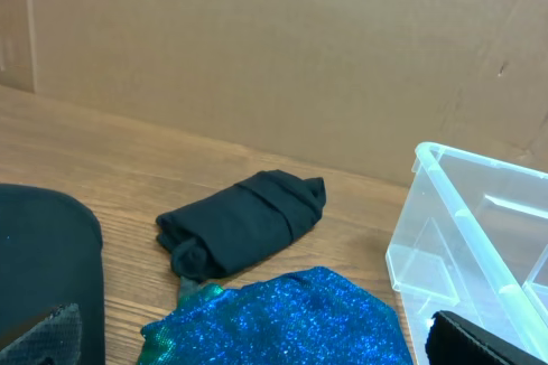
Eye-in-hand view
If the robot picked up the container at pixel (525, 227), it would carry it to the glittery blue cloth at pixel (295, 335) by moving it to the left in the frame.
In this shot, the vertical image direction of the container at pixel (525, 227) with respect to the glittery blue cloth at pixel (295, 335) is up.
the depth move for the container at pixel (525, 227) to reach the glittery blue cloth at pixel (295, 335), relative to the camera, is closer
